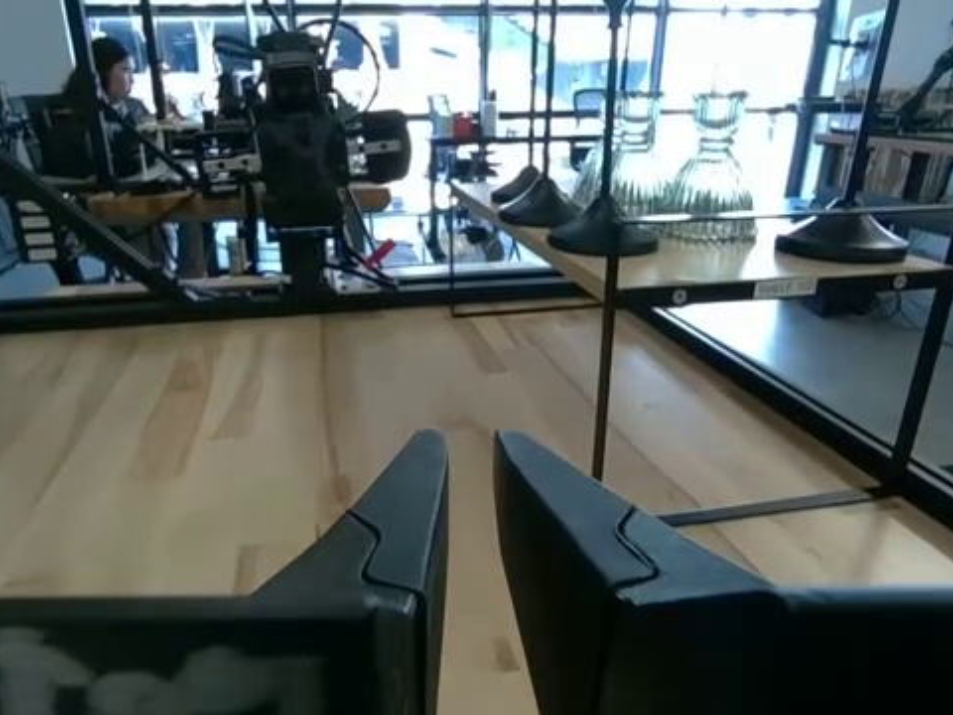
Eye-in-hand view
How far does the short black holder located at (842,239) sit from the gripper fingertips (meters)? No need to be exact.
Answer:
0.36 meters
